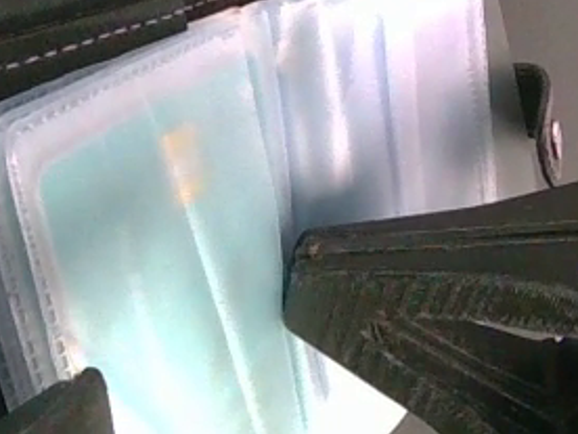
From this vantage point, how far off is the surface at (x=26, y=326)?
100 mm

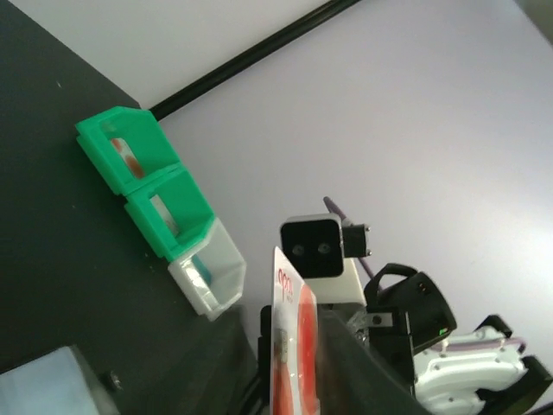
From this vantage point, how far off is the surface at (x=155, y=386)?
384 mm

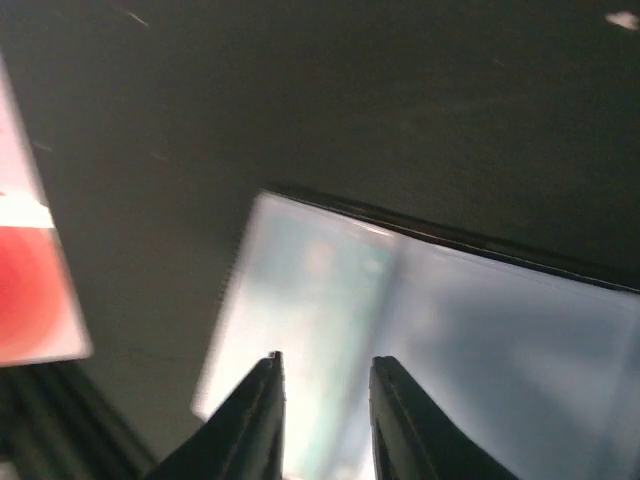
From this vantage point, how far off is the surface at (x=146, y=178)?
221 mm

